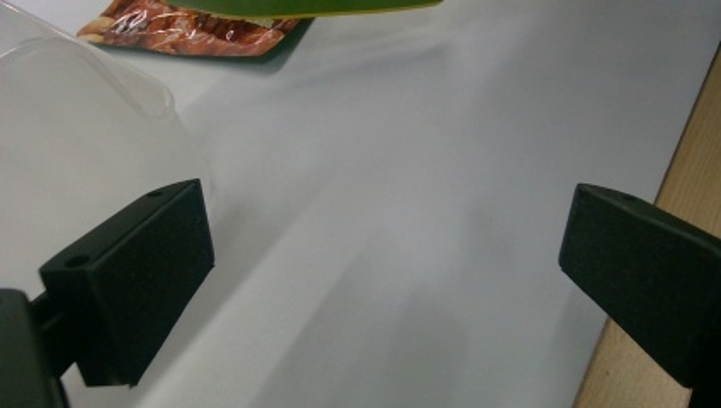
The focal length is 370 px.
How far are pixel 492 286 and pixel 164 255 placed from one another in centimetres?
11.0

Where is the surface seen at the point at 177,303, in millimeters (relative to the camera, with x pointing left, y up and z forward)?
(39, -21, 79)

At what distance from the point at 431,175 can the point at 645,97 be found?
0.372 ft

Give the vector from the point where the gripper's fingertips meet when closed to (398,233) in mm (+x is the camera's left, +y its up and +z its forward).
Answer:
(-6, -10, 42)

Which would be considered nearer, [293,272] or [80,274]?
[80,274]

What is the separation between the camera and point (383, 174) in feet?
0.561

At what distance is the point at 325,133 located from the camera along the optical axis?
189mm

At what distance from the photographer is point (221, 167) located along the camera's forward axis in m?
0.185

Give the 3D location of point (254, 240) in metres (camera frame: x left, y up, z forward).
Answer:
(0.046, -0.016, 0.160)

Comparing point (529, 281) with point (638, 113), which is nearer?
point (529, 281)

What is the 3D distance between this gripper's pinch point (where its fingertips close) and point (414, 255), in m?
0.042

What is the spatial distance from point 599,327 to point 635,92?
0.123 metres

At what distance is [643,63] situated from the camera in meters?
0.189

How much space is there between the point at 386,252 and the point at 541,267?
59 mm

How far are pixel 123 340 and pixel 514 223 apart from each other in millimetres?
136

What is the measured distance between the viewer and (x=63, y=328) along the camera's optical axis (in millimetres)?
58

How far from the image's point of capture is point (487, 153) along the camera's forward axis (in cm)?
17.1

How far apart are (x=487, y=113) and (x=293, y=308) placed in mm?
131

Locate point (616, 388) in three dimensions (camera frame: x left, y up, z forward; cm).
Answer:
(-8.6, -6.2, 12.3)

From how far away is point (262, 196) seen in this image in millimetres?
172

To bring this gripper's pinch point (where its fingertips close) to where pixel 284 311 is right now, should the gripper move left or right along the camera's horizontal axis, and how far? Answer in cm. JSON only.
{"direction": "left", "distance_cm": 3.9}

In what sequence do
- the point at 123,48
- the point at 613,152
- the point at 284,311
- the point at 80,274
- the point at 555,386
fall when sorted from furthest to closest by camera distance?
the point at 123,48
the point at 613,152
the point at 284,311
the point at 555,386
the point at 80,274

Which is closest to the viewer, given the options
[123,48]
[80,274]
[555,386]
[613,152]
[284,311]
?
[80,274]

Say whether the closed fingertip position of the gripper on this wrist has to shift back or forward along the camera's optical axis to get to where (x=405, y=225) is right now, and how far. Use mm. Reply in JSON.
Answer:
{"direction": "forward", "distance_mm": 43}

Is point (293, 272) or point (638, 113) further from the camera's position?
point (638, 113)

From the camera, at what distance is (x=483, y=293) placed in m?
0.136

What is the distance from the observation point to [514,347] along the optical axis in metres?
0.125
